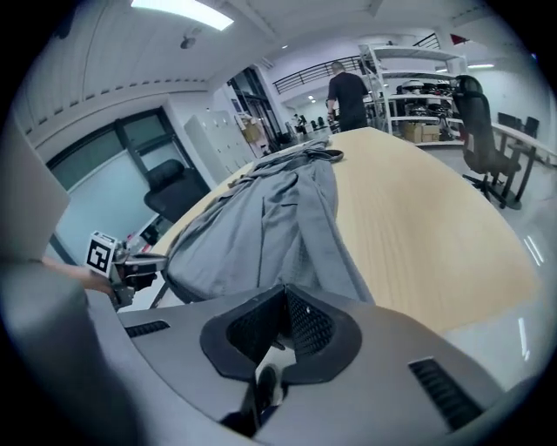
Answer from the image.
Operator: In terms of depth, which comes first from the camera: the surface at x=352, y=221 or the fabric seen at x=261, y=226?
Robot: surface at x=352, y=221
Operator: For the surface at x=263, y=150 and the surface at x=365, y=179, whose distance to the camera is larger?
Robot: surface at x=263, y=150
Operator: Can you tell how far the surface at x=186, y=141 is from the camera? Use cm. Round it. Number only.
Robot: 186
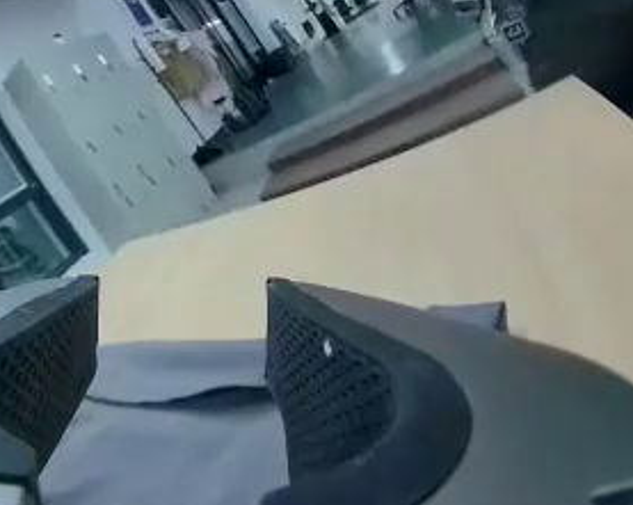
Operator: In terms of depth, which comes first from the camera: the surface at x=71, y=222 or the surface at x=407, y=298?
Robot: surface at x=407, y=298
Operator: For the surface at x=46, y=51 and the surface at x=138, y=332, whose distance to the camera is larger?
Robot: surface at x=46, y=51
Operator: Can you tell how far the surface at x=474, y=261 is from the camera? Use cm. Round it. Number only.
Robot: 36
